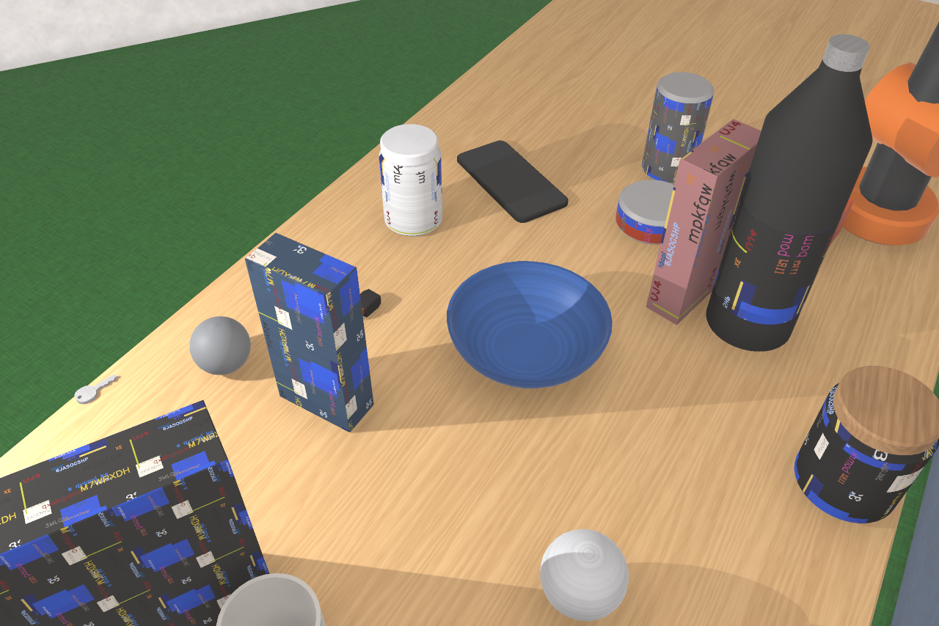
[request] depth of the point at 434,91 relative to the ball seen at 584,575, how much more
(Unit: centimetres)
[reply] 208.0 cm.
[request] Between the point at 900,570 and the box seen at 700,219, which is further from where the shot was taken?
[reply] The point at 900,570, by depth.
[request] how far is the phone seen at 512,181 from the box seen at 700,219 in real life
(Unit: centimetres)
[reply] Straight line: 31.2 cm.
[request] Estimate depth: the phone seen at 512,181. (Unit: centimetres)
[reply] About 100.8 cm from the camera.
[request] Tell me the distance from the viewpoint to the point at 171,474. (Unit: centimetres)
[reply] Close to 48.3 cm.
